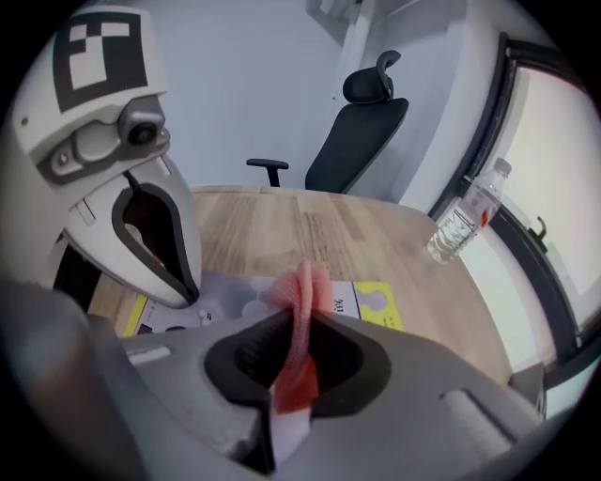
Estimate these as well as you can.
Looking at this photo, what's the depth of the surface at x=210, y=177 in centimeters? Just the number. 134.4
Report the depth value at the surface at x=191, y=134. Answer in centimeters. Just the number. 99.9
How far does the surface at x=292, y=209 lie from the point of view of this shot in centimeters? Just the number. 25.1
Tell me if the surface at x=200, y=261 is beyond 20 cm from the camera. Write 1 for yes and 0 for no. 0
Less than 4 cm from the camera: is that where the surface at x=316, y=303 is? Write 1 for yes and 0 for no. 0
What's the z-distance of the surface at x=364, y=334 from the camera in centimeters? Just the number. 6.2
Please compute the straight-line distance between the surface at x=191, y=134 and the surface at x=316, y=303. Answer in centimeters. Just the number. 179.9
